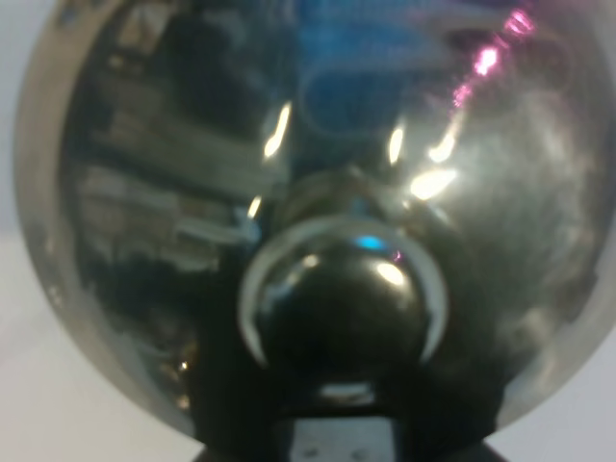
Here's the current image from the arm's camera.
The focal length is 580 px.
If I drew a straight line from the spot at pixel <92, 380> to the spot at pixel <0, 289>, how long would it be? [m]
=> About 0.087 m, straight-line.
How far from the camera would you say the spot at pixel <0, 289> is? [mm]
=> 222 mm, roughly.
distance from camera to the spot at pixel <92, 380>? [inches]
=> 11.5 in or so.
